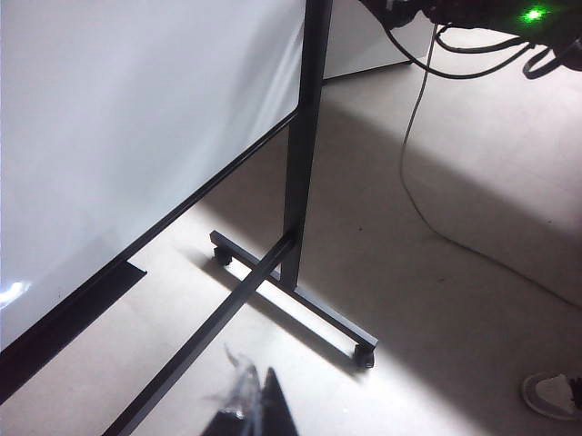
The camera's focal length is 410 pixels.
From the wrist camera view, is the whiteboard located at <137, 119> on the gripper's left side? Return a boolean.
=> True
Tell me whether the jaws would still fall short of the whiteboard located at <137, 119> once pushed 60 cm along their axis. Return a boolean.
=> False
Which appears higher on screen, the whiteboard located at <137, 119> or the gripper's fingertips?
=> The whiteboard located at <137, 119>
